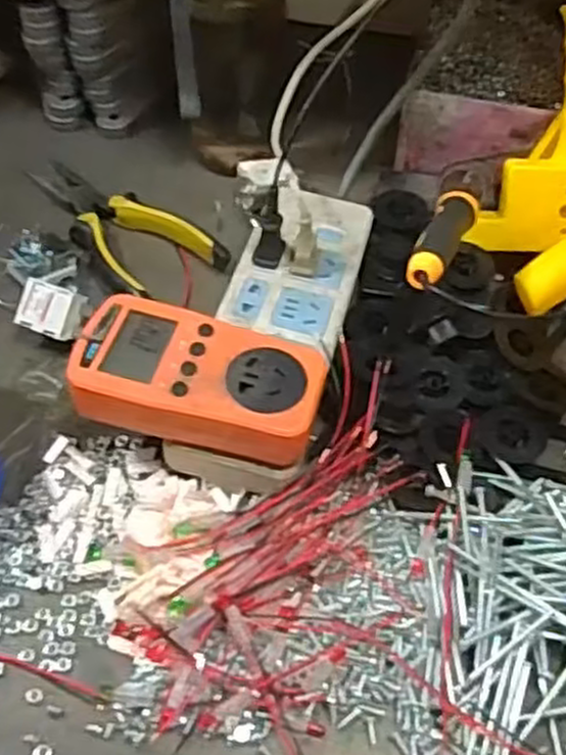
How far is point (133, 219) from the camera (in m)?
0.55
